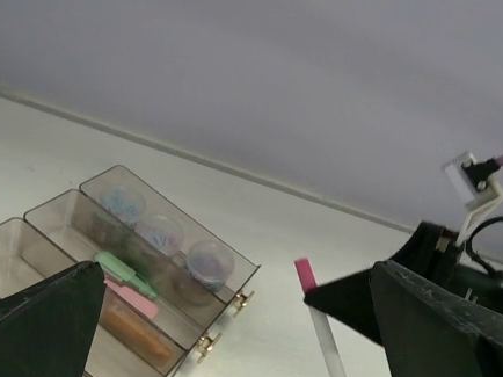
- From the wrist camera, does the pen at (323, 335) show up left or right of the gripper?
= right
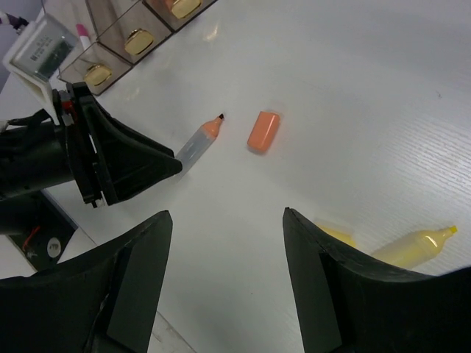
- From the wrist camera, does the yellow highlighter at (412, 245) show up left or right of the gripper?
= right
